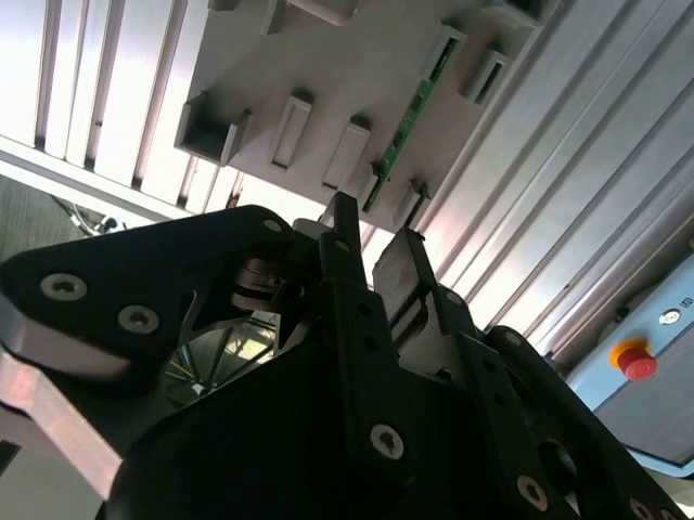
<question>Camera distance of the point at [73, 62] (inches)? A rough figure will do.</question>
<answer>~12 in</answer>
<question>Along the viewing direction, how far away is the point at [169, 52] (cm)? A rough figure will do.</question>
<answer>~31 cm</answer>
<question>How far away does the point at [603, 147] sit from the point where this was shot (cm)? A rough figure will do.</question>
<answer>~34 cm</answer>
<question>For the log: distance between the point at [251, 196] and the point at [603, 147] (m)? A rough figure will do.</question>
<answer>~0.29 m</answer>
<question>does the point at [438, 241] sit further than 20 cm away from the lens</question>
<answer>yep</answer>
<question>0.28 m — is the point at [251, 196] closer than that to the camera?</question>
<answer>nope</answer>
